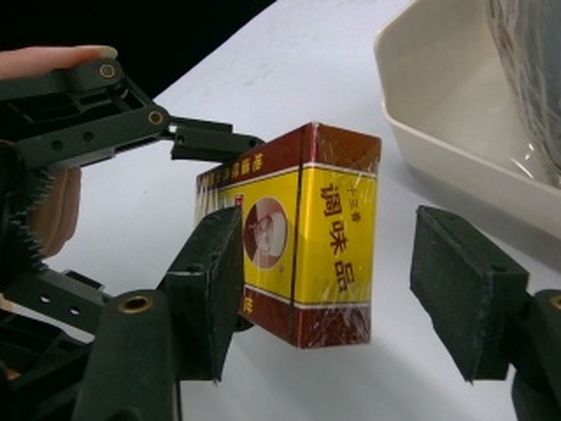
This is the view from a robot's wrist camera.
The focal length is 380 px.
The box at x=304, y=255 — depth? Tell me briefly. -> Approximately 9.7 cm.
does point x=440, y=300 exceed 10 cm in distance from the camera
(yes/no) -> no
How much farther into the scene does point x=83, y=258 lie than point x=414, y=171? Tell me briefly. -> 9.1 cm, approximately.
